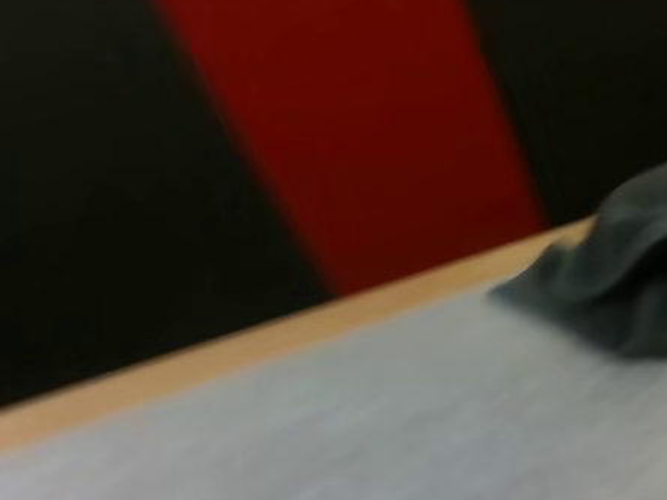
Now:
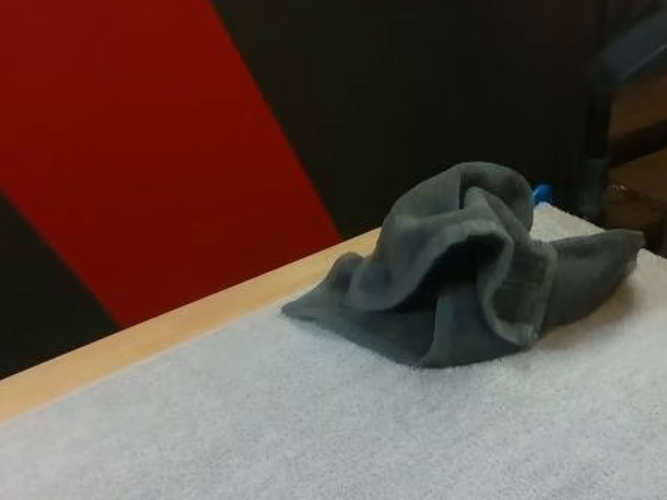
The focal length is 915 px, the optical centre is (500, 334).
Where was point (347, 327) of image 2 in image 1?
[550, 311]
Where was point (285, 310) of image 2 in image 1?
[491, 293]
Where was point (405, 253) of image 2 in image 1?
[614, 244]
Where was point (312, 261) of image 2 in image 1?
[522, 246]
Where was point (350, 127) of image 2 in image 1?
[569, 120]
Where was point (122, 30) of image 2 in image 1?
[372, 20]
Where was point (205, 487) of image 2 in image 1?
[410, 443]
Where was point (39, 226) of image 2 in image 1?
[284, 196]
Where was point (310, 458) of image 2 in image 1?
[506, 429]
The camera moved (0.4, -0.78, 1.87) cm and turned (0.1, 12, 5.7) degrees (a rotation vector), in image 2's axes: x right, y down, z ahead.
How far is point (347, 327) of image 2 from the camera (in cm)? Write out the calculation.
Same point in image 1: (550, 311)
Lens distortion: small
Without the rotation = (550, 311) rotated by (-0.1, -12, -5.7) degrees = (355, 317)
Shift in y = 317 - 327 = -10 px
Pixels from centre = 317 - 334 = -17 px
Depth = (focal length * move down - pixels from centre * move ahead) / shift = (915 * (-0.78) - (-17) * 1.87) / (-10) = (-713.7 - (-31.79)) / (-10) = -681.91 / (-10) = 68.2 cm
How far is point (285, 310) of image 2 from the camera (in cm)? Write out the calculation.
Same point in image 1: (491, 293)
Lens distortion: small
Without the rotation = (491, 293) rotated by (-0.1, -12, -5.7) degrees = (292, 304)
Shift in x = 292 - 285 = 7 px, too small to triangulate
Depth by eye: about 70.2 cm
